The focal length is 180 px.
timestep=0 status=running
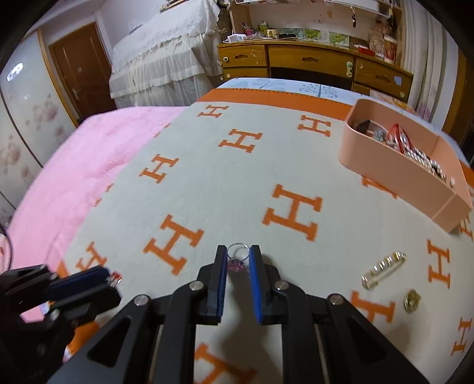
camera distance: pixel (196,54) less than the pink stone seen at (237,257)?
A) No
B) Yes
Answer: A
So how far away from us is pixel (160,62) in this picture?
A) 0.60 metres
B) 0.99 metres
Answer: B
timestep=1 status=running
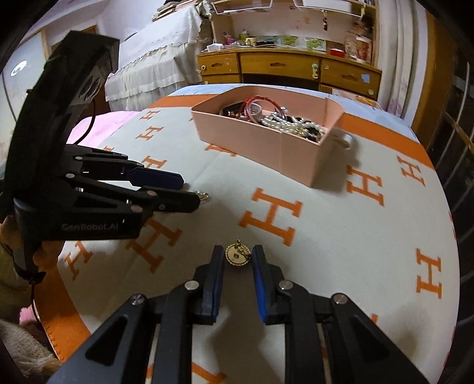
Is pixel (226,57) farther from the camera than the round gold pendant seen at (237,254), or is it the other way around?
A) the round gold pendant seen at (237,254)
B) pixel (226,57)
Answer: B
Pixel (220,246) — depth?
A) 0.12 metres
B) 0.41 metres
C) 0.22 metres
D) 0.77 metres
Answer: A
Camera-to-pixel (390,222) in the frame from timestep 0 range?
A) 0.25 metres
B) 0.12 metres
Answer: B
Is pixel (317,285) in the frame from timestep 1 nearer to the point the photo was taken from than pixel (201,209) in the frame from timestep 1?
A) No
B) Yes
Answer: B
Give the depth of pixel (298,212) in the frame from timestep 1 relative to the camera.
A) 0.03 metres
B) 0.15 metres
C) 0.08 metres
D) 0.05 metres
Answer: B
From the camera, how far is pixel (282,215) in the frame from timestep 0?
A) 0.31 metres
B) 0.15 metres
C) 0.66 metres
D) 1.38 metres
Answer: B
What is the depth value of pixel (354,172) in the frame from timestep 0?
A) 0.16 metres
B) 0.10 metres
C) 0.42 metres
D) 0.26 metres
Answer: A
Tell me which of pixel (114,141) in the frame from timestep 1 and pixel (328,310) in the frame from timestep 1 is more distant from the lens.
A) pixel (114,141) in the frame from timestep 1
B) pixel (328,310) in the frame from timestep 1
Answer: A
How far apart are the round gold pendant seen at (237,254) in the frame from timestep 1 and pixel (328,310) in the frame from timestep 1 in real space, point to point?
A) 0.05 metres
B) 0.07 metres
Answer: B
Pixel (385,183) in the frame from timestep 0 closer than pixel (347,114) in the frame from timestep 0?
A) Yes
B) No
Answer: A
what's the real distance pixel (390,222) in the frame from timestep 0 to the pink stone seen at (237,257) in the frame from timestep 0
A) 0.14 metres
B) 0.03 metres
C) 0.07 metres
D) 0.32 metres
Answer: A
